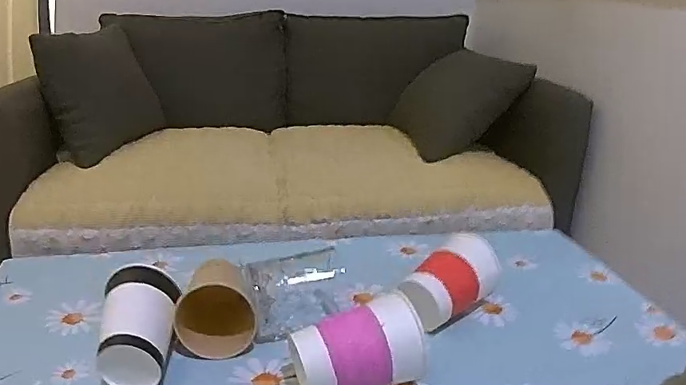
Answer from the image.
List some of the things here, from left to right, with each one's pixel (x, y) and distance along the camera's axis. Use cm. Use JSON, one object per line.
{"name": "dark gray pillow", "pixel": [96, 92], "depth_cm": 88.9}
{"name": "brown paper cup", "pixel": [215, 319], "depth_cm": 41.0}
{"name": "dark gray pillow", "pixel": [224, 71], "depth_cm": 120.6}
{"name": "dark gray pillow", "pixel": [347, 70], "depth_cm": 130.5}
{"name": "dark gray pillow", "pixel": [450, 106], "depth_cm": 111.9}
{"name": "white red paper cup", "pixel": [465, 269], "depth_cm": 46.4}

